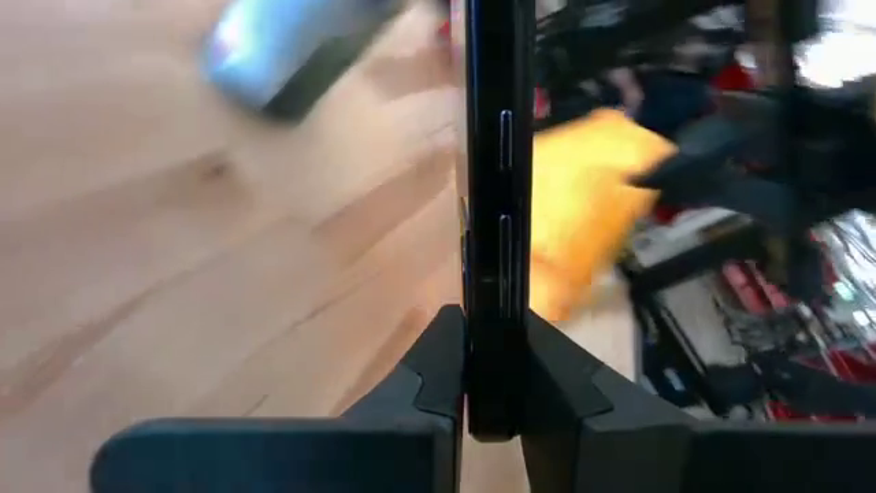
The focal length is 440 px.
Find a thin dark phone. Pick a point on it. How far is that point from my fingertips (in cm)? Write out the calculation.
Where the fingertips would meet: at (482, 327), depth: about 11.0 cm
Thin dark phone: at (494, 25), depth: about 7.0 cm
Forward = object depth - fingertip depth = 7.0 - 11.0 = -4.0 cm
Right of the fingertips: about -0.2 cm
Down from the fingertips: about -5.5 cm
Total distance = sqrt(forward^2 + right^2 + down^2) = sqrt((-4.0)^2 + (-0.2)^2 + (-5.5)^2) = 6.8 cm
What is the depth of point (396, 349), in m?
0.252
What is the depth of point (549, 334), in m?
0.087
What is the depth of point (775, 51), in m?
0.222
